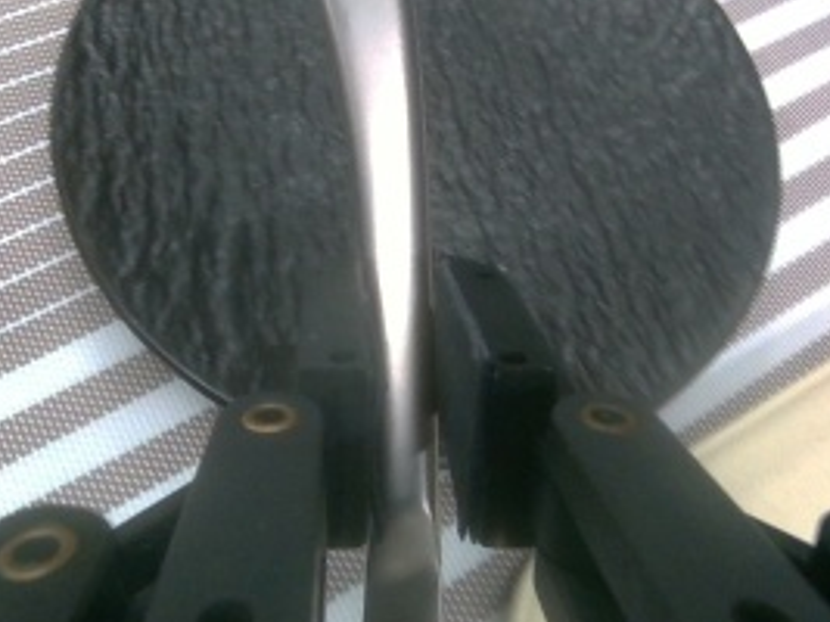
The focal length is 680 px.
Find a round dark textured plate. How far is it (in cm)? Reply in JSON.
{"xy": [604, 181], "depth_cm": 19.8}
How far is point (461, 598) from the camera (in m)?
0.166
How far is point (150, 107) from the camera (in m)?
0.193
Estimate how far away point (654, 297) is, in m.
0.182
